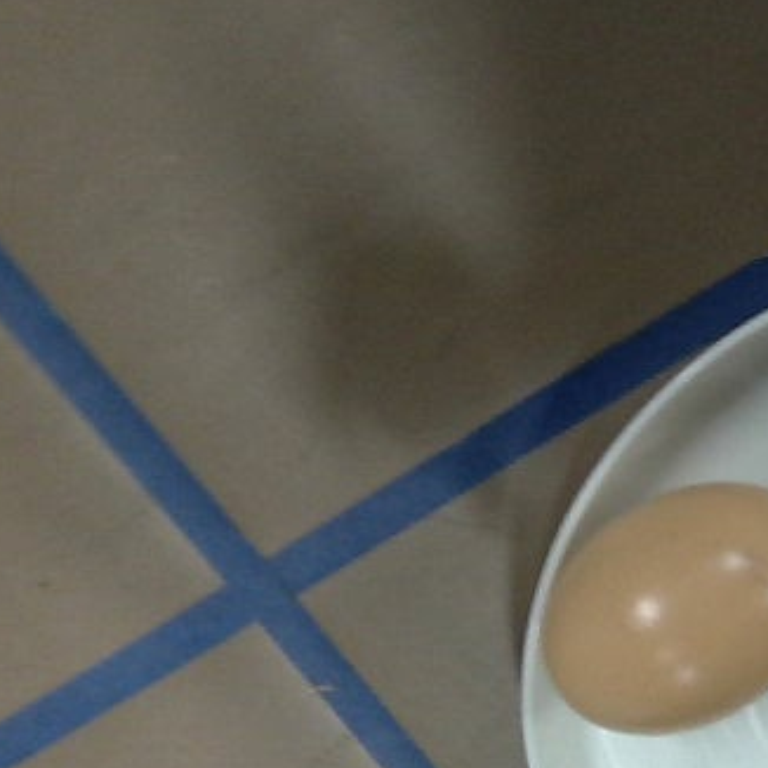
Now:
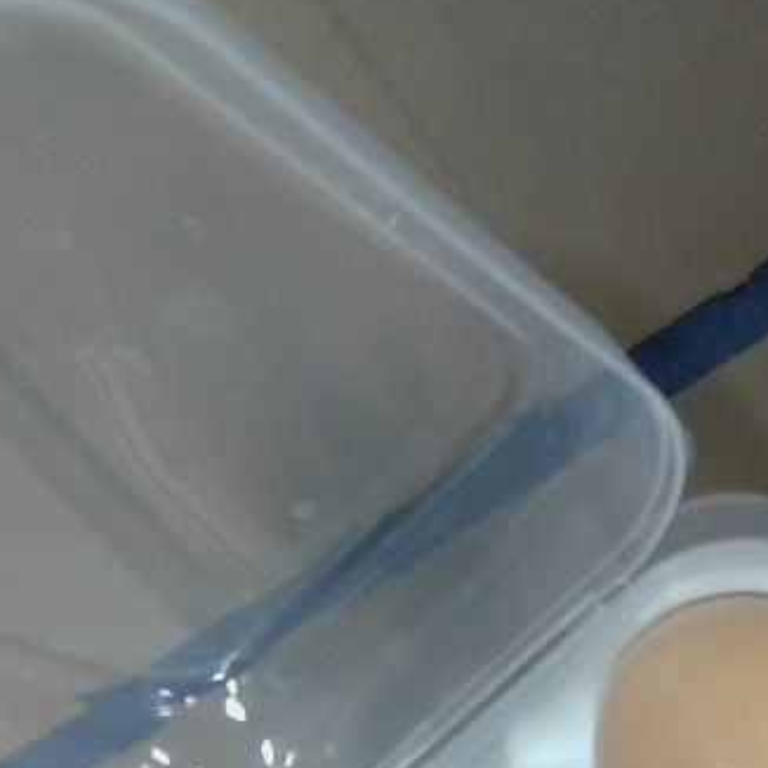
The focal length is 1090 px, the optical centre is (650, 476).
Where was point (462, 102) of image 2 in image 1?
out of view
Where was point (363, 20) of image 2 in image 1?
out of view
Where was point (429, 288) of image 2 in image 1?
out of view
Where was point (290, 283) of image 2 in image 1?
out of view
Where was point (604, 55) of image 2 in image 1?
out of view
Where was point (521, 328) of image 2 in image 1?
out of view
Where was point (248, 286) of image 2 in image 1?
out of view
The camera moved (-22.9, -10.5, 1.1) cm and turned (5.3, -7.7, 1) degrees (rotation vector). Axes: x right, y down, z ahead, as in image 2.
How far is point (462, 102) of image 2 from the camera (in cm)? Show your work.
In image 1: out of view, so can't triangulate
Estimated depth ≈ 16.3 cm
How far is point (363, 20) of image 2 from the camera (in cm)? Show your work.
In image 1: out of view, so can't triangulate
Estimated depth ≈ 16.0 cm
